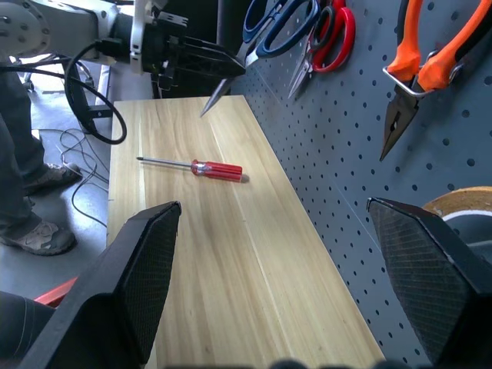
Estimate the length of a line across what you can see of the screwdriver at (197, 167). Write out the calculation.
Physical size ~ 18.2 cm
Opposite edges: (136, 158), (241, 174)
Apparent size = sqrt((241 - 136)**2 + (174 - 158)**2) = 106 px
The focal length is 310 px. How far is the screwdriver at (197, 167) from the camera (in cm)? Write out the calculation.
Distance = focal length * physical size / apparent size = 310 * 18.2 / 106 = 53.2 cm
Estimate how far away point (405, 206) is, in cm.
8.9
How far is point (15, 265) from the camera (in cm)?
98.3
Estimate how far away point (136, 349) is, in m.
0.07
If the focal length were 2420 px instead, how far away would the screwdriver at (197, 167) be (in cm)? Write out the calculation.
Distance = focal length * physical size / apparent size = 2420 * 18.2 / 106 = 415.5 cm
